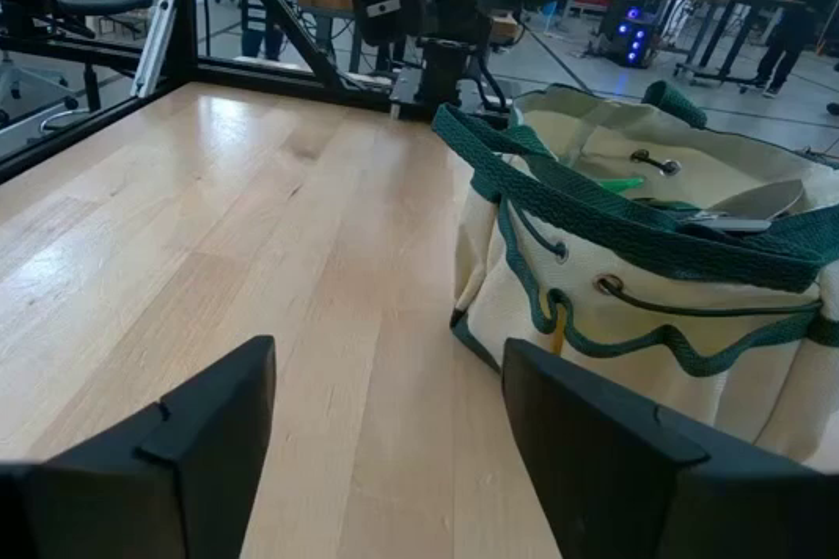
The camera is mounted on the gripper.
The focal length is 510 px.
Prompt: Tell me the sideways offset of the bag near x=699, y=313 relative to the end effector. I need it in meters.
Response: The side-to-side move that centers the gripper on the bag near x=699, y=313 is 0.111 m right.

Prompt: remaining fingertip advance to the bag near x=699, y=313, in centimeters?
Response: Along the gripper's pointing direction, the bag near x=699, y=313 lies ahead of the fingertips by 6.2 cm.

